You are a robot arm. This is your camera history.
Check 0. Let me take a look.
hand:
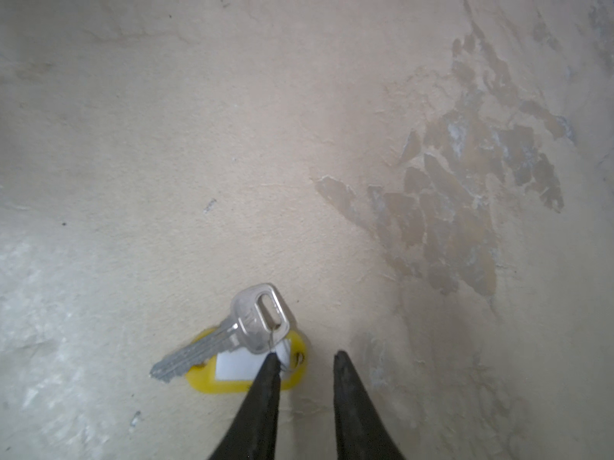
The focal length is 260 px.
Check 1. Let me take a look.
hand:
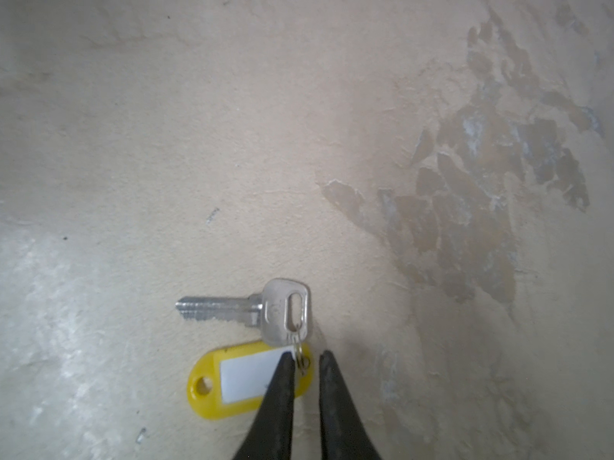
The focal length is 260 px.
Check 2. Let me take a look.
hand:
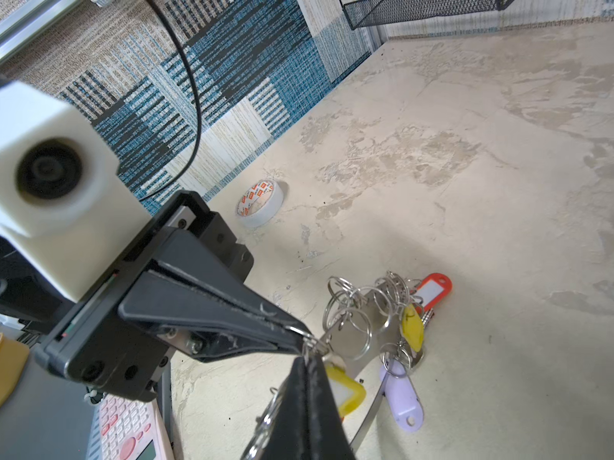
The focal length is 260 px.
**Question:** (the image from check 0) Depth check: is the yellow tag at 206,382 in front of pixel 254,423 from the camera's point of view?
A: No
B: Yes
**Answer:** A

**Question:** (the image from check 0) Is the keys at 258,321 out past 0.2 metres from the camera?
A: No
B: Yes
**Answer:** A

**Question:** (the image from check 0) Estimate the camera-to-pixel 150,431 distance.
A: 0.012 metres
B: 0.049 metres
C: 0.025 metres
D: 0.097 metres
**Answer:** D

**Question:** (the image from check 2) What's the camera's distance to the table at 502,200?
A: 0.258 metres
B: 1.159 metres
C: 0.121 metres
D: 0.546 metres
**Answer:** A

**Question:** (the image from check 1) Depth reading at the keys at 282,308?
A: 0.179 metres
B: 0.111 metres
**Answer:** B

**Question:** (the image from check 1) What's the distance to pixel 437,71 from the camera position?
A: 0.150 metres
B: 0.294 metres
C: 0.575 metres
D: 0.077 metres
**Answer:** A

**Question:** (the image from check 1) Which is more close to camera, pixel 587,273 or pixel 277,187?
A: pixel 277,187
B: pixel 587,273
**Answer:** A

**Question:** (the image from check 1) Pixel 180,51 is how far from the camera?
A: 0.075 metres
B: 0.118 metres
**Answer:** B

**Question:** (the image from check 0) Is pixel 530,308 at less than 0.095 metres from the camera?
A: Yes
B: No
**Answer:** B

